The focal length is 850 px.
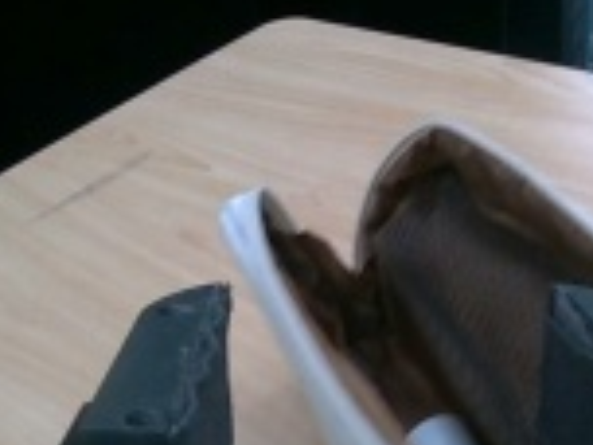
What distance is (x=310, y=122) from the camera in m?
0.532

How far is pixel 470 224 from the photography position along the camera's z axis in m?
0.270

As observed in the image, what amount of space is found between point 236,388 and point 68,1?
0.858 m

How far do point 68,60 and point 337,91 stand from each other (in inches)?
25.41

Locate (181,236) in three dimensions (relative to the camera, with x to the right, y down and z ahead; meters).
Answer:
(-0.060, 0.008, 0.452)

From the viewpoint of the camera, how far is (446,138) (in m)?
0.275

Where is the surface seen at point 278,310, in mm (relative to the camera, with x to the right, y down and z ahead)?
(-5, 24, 225)

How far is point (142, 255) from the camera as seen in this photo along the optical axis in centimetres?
44.3

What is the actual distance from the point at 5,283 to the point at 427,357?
249mm

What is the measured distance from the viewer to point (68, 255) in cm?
45.5

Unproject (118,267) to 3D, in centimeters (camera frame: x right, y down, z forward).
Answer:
(-9.1, 2.4, 43.7)

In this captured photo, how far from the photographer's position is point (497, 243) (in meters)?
0.259

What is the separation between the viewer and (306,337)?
0.208 metres

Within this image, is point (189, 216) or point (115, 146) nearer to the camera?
point (189, 216)

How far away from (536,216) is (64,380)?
22.6 cm

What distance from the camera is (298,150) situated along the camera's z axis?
19.94 inches

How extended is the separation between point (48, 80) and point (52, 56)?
0.096ft

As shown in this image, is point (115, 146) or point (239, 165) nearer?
point (239, 165)

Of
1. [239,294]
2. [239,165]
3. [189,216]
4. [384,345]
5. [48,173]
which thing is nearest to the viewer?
[384,345]

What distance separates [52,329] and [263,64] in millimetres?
286

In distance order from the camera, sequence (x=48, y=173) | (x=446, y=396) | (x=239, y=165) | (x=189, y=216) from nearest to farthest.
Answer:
(x=446, y=396) < (x=189, y=216) < (x=239, y=165) < (x=48, y=173)

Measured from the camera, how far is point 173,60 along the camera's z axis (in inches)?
49.65

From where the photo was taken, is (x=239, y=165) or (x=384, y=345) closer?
(x=384, y=345)
